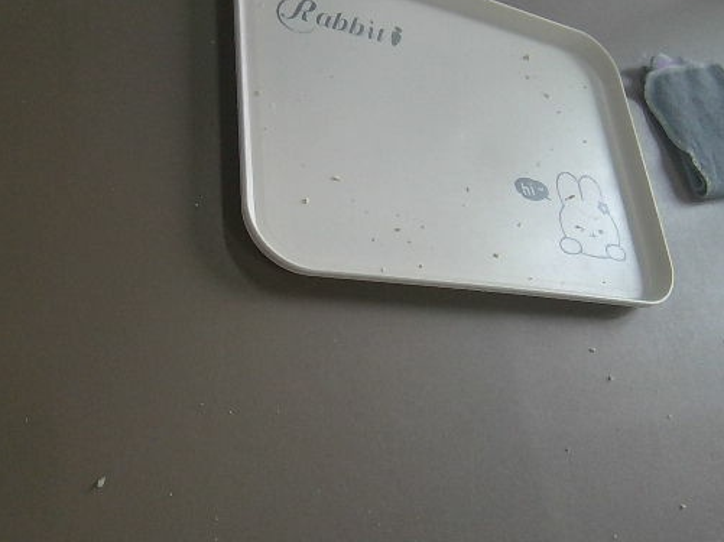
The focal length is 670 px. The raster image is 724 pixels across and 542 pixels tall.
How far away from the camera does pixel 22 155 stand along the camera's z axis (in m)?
0.294

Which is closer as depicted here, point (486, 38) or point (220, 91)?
point (220, 91)

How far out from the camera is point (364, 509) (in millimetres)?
310

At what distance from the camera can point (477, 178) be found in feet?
1.394

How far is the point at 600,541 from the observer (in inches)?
14.50

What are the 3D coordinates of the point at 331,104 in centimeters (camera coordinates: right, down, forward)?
(-1.8, -9.6, 39.0)

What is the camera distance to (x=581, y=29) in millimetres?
548

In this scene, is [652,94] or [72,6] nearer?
[72,6]

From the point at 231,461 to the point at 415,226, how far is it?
170mm

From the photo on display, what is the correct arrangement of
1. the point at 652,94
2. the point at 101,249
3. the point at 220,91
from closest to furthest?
the point at 101,249 → the point at 220,91 → the point at 652,94

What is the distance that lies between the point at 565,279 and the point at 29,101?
31.8cm

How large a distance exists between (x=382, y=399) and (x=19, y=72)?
231mm

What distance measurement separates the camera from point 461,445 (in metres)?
0.348

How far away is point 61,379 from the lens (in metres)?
0.267

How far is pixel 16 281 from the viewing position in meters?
0.273

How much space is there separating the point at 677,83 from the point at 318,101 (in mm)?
341

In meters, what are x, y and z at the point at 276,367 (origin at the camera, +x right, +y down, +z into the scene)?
(-0.040, 0.046, 0.315)

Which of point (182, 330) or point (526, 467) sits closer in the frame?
point (182, 330)

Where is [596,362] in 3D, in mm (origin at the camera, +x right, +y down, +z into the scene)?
(143, 56, 417)

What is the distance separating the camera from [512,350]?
389mm

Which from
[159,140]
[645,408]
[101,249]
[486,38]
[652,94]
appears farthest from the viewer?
[652,94]

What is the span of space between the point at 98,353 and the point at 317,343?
102 millimetres

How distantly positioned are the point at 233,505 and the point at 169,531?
28 millimetres
